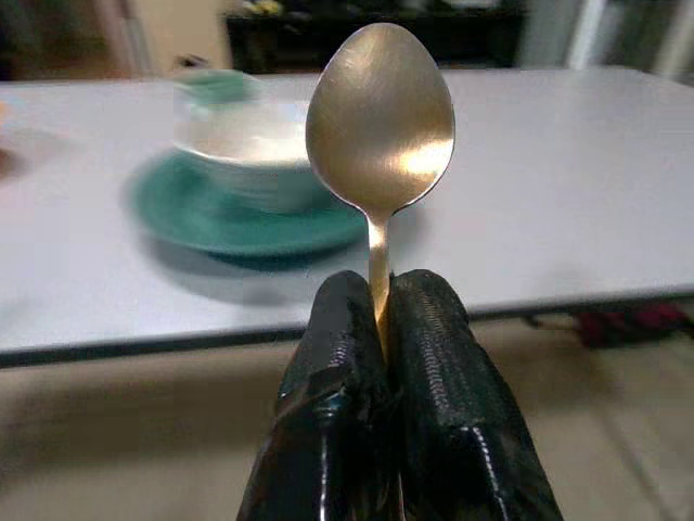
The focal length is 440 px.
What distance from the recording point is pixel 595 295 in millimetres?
291

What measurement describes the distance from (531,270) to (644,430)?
2.879 feet

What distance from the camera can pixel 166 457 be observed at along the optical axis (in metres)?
0.870

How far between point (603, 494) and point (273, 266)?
2.867ft

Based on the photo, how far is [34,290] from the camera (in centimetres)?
28.8

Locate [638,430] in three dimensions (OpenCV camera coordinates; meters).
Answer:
(0.623, 0.370, 0.933)

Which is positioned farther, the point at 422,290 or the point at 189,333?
the point at 189,333

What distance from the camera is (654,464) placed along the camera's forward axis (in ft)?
2.879

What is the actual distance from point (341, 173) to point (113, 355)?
201mm

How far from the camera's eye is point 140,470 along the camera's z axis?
853 mm

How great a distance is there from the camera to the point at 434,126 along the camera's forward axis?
4.73 inches

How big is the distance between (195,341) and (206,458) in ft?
2.403

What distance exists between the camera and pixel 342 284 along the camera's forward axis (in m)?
0.089

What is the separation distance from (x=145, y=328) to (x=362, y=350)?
0.228 metres

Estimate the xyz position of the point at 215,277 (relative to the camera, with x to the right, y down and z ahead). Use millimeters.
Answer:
(-88, 14, 296)

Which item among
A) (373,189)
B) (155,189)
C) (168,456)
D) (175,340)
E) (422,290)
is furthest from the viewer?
(168,456)

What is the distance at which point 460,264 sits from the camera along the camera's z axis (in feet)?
1.030

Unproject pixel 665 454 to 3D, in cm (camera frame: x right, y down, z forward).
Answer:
(64.9, 40.1, 89.2)

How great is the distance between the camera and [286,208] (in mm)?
329

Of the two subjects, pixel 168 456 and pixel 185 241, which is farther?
pixel 168 456

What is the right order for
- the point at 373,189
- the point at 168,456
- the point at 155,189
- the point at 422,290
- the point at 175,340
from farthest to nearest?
the point at 168,456
the point at 155,189
the point at 175,340
the point at 373,189
the point at 422,290

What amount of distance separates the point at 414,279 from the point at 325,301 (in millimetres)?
26
